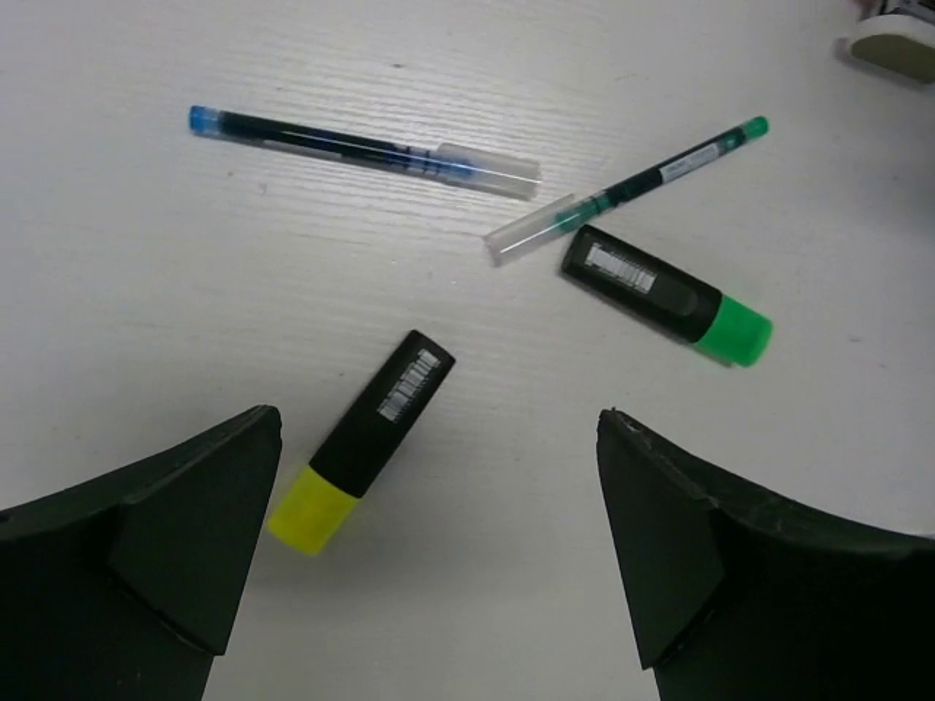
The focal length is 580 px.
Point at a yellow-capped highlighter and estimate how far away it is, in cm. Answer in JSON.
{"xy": [352, 456], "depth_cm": 23.9}
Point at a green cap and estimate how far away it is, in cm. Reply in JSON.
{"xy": [738, 335], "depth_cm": 26.4}
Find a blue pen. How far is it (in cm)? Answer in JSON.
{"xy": [462, 167], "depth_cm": 23.7}
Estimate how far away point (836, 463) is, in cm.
30.4
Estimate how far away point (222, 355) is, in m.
0.237
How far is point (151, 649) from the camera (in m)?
0.090
